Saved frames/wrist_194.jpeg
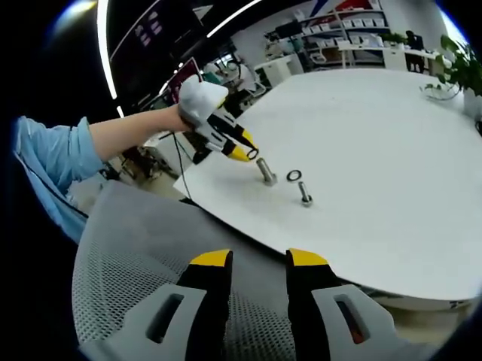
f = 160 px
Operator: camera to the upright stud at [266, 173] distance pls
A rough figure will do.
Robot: 35 cm.
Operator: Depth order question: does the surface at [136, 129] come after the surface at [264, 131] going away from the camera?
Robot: No.
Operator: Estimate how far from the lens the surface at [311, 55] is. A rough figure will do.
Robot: 303 cm.
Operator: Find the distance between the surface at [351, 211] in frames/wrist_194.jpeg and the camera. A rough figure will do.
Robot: 23 cm.
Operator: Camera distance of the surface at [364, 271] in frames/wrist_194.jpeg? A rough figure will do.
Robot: 16 cm.
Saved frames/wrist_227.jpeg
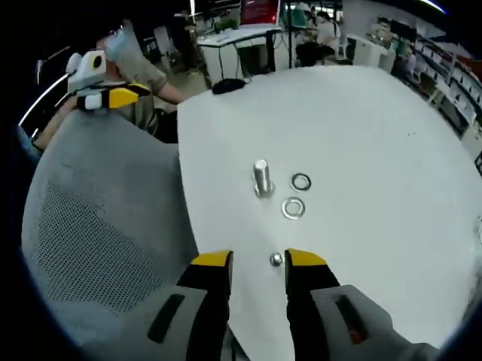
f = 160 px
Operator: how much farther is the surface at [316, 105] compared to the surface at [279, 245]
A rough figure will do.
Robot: 16 cm.
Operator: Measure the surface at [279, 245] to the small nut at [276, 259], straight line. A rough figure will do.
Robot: 2 cm.
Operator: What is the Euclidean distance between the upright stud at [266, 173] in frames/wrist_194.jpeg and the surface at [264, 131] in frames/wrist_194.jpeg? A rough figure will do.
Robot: 28 cm.
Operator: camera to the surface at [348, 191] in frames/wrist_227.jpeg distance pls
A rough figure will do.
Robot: 24 cm.
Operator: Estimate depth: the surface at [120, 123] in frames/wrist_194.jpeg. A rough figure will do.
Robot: 23 cm.
